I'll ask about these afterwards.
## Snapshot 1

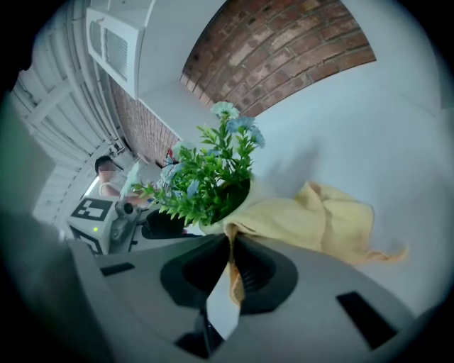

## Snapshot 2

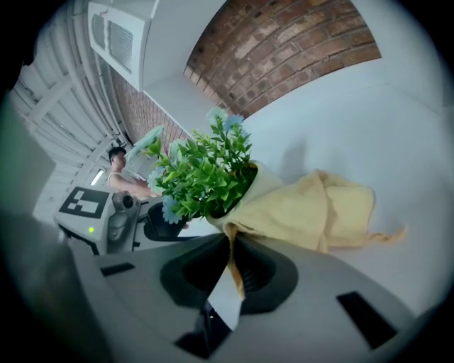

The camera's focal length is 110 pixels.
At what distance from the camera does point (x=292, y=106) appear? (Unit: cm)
32.0 cm
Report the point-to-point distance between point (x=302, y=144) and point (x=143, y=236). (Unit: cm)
33.5 cm
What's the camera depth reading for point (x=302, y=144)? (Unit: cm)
21.4 cm
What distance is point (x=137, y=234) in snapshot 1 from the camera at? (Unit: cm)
11.6 cm
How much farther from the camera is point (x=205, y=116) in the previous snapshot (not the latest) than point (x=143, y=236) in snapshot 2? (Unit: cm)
38.8 cm
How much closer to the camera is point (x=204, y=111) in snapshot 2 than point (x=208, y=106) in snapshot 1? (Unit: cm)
10.4 cm
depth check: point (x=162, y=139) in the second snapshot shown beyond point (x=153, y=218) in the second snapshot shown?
yes
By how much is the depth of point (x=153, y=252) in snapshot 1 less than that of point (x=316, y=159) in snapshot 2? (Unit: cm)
11.1 cm
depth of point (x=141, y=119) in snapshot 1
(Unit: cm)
101.5 cm
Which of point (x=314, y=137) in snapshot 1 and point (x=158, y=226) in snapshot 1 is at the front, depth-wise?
point (x=158, y=226) in snapshot 1
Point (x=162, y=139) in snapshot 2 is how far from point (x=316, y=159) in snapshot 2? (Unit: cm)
172.1 cm
